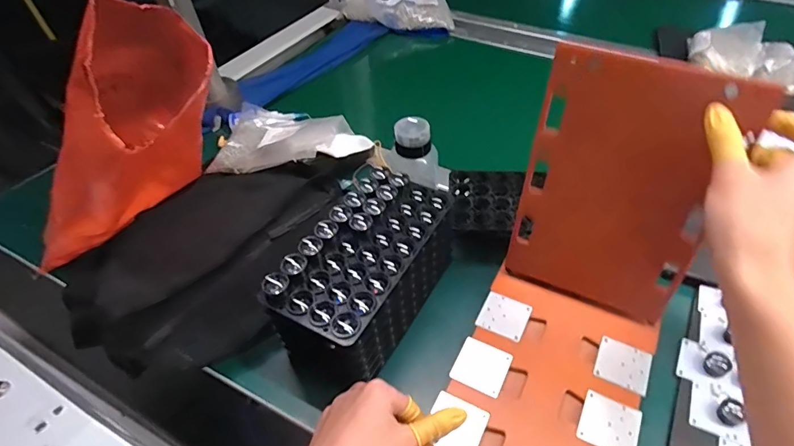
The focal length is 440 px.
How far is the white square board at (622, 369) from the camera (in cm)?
41.4
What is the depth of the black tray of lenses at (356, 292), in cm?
44.8
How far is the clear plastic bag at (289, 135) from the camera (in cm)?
66.6
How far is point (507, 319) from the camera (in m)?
0.447
